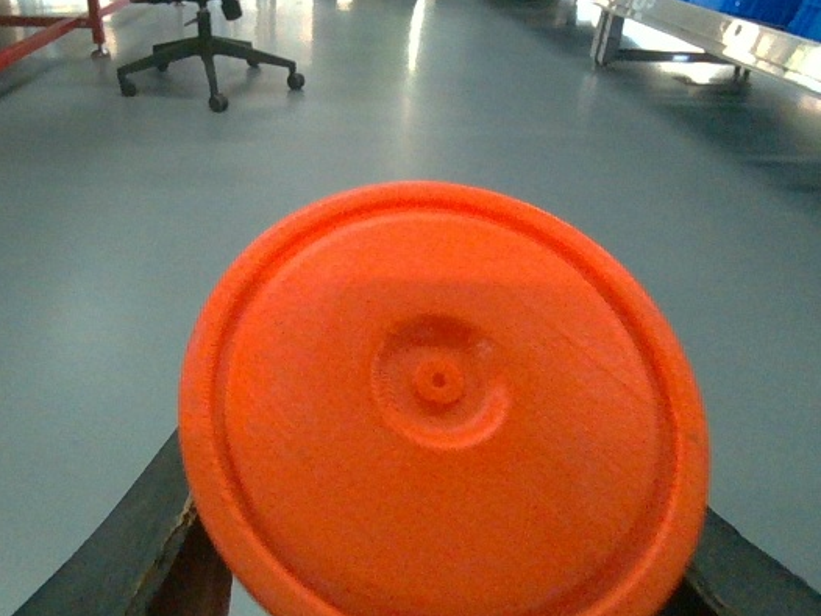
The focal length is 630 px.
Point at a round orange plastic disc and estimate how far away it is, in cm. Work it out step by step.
Pixel: (440, 410)
Edge pixels: (181, 401), (700, 401)
Size in pixels = 700 − 181 = 519 px
Real size ≈ 5.3 cm
Depth = focal length × real size ÷ size in pixels = 630 × 5.3 ÷ 519 = 6.4 cm
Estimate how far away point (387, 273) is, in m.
0.064
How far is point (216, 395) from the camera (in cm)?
6.4
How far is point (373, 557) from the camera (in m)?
0.062
